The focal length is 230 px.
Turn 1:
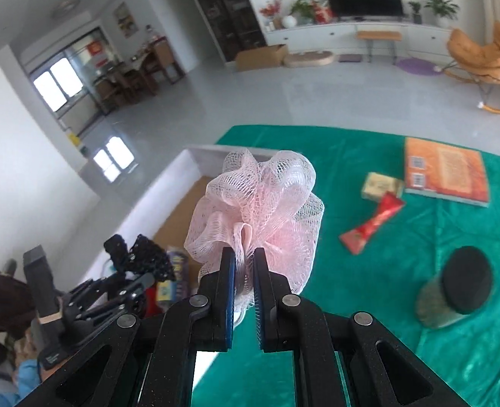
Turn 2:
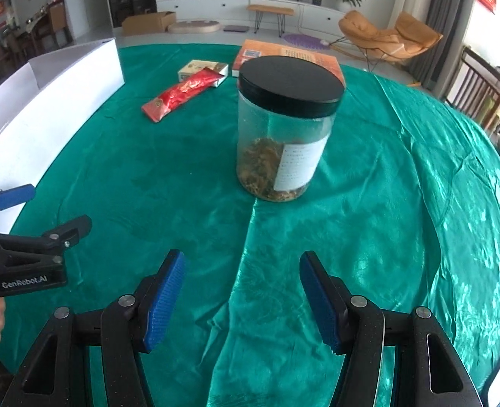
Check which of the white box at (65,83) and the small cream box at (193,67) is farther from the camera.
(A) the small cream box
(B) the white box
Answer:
(A)
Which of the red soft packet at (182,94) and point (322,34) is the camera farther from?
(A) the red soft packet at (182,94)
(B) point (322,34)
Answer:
(B)
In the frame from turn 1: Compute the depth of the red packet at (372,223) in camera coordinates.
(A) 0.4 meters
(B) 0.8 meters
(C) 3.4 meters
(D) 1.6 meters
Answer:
(A)
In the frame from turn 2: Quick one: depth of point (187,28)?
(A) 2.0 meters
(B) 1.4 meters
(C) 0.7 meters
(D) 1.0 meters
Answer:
(A)
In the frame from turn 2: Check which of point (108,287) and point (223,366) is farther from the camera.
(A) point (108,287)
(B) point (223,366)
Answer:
(A)
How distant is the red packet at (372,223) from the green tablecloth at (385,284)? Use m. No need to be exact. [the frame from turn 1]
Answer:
0.1 meters
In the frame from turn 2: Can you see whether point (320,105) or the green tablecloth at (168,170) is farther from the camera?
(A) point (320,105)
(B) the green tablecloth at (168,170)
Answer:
(B)
